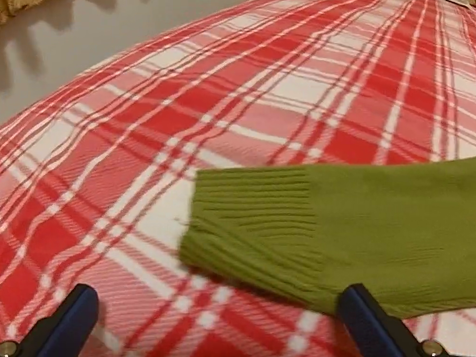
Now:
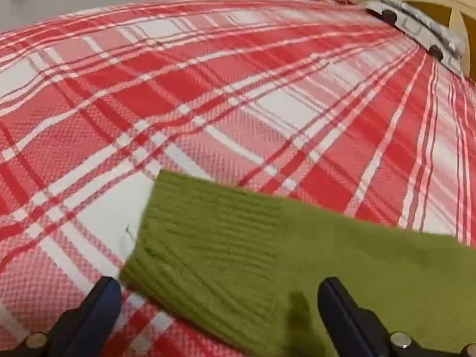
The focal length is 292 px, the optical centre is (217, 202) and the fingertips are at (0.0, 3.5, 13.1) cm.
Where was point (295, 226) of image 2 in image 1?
[327, 186]
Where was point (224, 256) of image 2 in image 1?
[267, 225]
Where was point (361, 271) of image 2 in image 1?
[399, 211]
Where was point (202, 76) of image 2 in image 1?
[215, 85]
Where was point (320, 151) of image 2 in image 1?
[339, 117]
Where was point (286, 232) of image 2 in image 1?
[319, 193]
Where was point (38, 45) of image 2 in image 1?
[67, 105]
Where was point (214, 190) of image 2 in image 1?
[245, 174]
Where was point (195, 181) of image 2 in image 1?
[228, 172]
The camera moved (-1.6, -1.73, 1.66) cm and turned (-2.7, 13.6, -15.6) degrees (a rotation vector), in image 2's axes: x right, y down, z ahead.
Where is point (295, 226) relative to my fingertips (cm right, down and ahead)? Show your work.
Same point in image 1: (327, 186)
Lens distortion: small
Without the rotation = (327, 186) rotated by (2.7, -13.6, 15.6) degrees = (256, 193)
Shift in x = 256 - 295 = -39 px
Pixels from centre = 256 - 217 = 39 px
Depth = (focal length * move right - pixels from centre * move ahead) / shift = (292 * (-1.6) - 39 * 1.66) / (-39) = (-467.2 - 64.74) / (-39) = -531.94 / (-39) = 13.6 cm
Right of the camera = (x - centre x) * depth / focal length = (295 - 217) * 13.6 / 292 = 3.6 cm
Down from the camera = (y - centre y) * depth / focal length = (226 - 202) * 13.6 / 292 = 1.1 cm
Offset = (right, down, depth) - fingertips = (3.6, 1.1, 13.6) - (0.0, 3.5, 13.1) = (3.6, -2.4, 0.5) cm
Between the fingers? no
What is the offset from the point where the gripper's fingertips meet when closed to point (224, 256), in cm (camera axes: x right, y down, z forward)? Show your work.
Same point in image 1: (267, 225)
Lens distortion: small
Without the rotation = (267, 225) rotated by (2.7, -13.6, 15.6) degrees = (192, 214)
Shift in y = 214 - 256 = -42 px
Pixels from centre = 214 - 202 = 12 px
Depth = (focal length * move down - pixels from centre * move ahead) / shift = (292 * (-1.73) - 12 * 1.66) / (-42) = (-505.16 - 19.92) / (-42) = -525.08 / (-42) = 12.5 cm
Right of the camera = (x - centre x) * depth / focal length = (224 - 217) * 12.5 / 292 = 0.3 cm
Down from the camera = (y - centre y) * depth / focal length = (256 - 202) * 12.5 / 292 = 2.3 cm
Offset = (right, down, depth) - fingertips = (0.3, 2.3, 12.5) - (0.0, 3.5, 13.1) = (0.3, -1.2, -0.6) cm
Between the fingers? maybe
